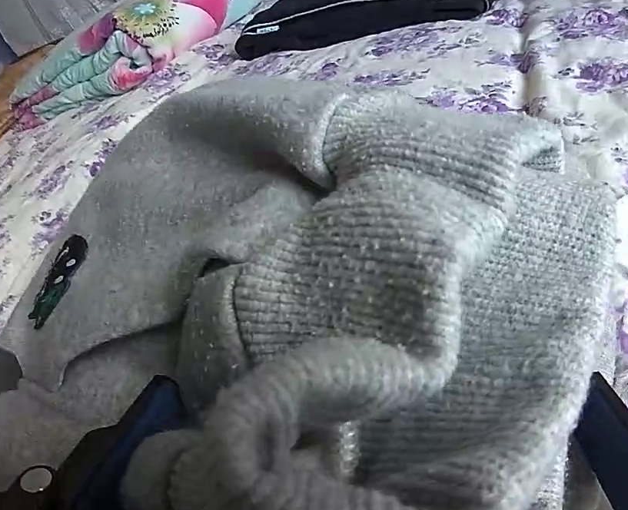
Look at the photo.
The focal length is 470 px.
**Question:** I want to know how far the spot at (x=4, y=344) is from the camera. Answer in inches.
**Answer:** 6.4 in

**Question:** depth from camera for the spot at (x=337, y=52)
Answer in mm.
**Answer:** 398 mm

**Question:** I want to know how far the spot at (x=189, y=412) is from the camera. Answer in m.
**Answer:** 0.107 m

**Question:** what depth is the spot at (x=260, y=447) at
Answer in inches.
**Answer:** 2.9 in

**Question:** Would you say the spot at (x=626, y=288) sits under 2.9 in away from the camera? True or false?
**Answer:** False

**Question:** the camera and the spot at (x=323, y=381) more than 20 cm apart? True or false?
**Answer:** False

